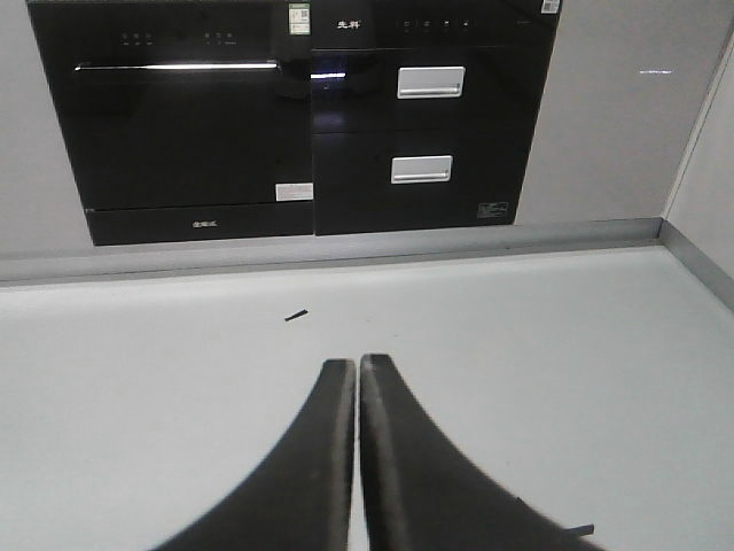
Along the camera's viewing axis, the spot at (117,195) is 4.7 ft out.
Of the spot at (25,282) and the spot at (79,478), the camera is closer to the spot at (79,478).
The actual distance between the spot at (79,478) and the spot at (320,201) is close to 2.8 ft.
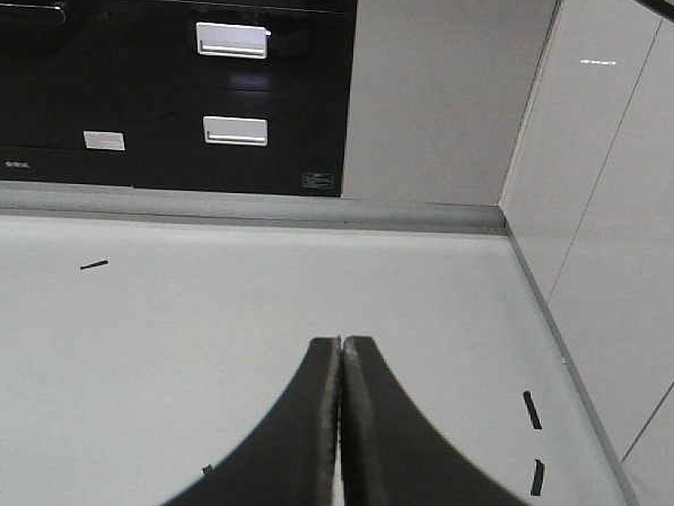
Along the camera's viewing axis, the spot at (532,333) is 4.6 ft out.
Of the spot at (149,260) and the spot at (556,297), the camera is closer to the spot at (556,297).
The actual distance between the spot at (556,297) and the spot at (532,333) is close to 0.4 ft.
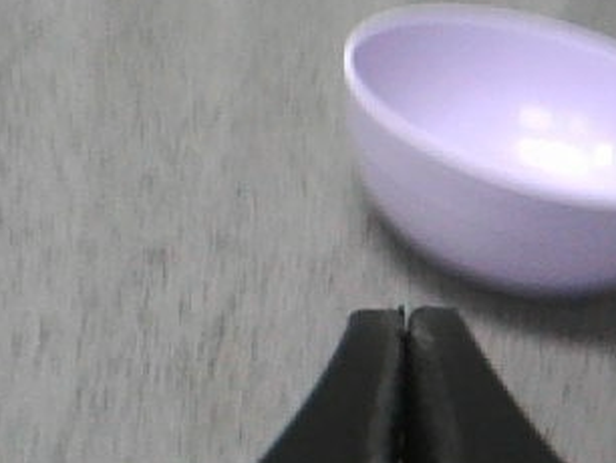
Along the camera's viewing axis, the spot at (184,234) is 1.1 ft out.
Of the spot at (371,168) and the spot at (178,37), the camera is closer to the spot at (371,168).
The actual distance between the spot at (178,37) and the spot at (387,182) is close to 0.6 ft.
